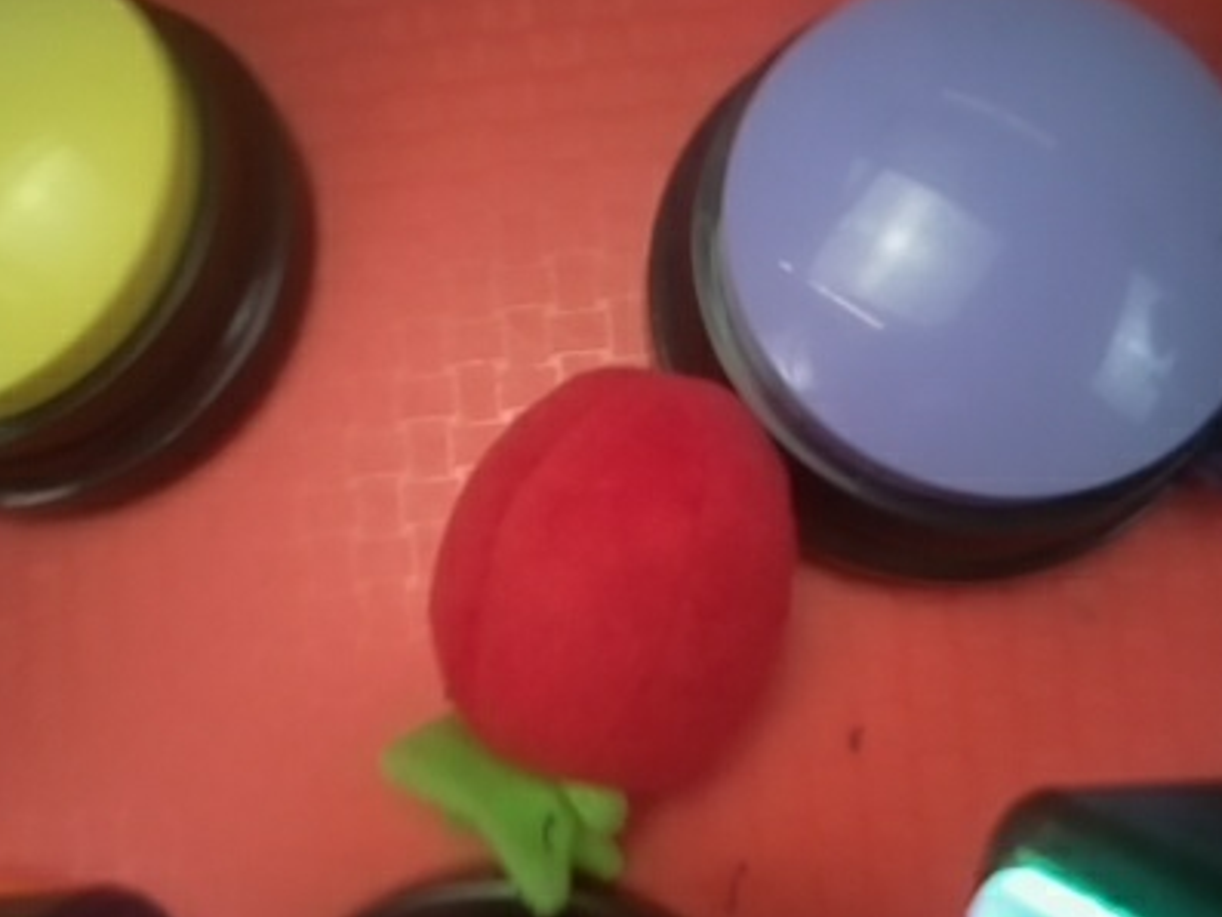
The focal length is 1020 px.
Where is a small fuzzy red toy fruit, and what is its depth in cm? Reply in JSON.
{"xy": [614, 567], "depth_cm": 11.7}
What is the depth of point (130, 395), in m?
0.144
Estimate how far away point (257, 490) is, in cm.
16.2
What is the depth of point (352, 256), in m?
0.165
